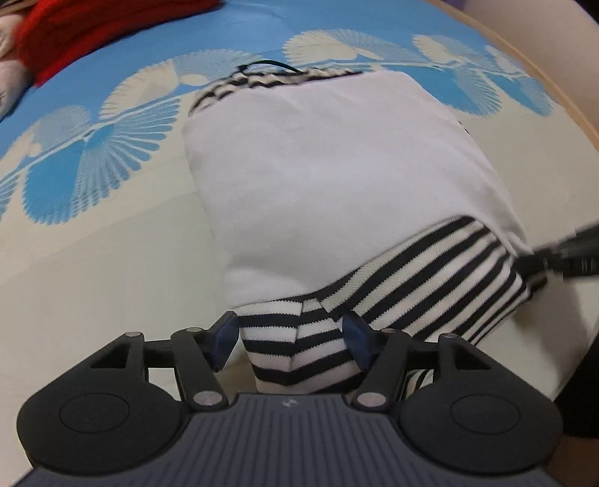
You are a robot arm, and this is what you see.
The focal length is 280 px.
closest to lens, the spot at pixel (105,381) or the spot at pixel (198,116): the spot at pixel (105,381)
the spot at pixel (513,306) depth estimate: 16.3cm
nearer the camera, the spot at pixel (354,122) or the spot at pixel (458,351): the spot at pixel (458,351)
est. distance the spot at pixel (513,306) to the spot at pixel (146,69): 60.9cm
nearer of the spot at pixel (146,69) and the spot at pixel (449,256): the spot at pixel (449,256)
